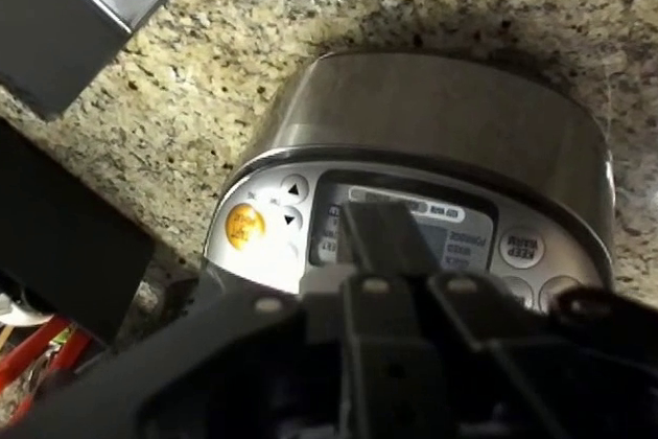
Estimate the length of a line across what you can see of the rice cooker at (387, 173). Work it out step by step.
True size ≈ 20.1 cm
Opposite edges: (239, 164), (612, 188)
Apparent size = √((612 − 239)² + (188 − 164)²) = 374 px
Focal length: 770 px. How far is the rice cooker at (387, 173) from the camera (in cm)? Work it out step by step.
Depth = focal length × true size ÷ apparent size = 770 × 20.1 ÷ 374 = 41.4 cm
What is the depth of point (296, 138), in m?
0.396
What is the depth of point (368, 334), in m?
0.110
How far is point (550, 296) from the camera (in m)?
0.352
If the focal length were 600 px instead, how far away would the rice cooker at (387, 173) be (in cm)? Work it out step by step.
Depth = focal length × true size ÷ apparent size = 600 × 20.1 ÷ 374 = 32.2 cm
